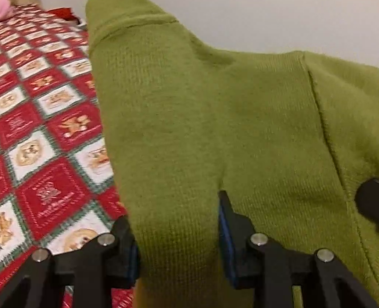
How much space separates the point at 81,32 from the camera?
2.203 ft

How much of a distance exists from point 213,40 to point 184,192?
1.31 metres

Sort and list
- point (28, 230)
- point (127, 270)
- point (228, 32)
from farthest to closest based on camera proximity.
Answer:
point (228, 32), point (28, 230), point (127, 270)

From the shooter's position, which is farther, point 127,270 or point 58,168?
point 58,168

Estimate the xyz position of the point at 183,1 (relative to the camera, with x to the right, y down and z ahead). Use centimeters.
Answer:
(-2.6, -91.7, 113.7)

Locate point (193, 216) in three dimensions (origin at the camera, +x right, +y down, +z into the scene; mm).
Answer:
(1, 22, 76)

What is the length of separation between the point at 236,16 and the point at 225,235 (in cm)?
122.5

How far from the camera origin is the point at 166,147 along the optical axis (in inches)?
3.25

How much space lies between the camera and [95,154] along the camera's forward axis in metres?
0.30

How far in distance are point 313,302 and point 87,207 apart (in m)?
0.26

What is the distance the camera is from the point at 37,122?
0.33 metres

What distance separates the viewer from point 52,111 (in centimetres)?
34.9

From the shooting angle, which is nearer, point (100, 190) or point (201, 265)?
point (201, 265)

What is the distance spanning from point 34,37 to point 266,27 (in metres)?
1.03

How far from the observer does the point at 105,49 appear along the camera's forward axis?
0.302 feet

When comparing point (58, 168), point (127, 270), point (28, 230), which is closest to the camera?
point (127, 270)

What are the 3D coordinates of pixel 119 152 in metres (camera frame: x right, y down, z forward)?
(-0.027, 0.000, 0.085)

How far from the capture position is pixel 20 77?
40.3 cm

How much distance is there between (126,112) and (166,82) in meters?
0.02

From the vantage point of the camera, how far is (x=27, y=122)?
32.4 centimetres

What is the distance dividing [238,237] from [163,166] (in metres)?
0.04

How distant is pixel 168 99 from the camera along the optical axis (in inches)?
3.44
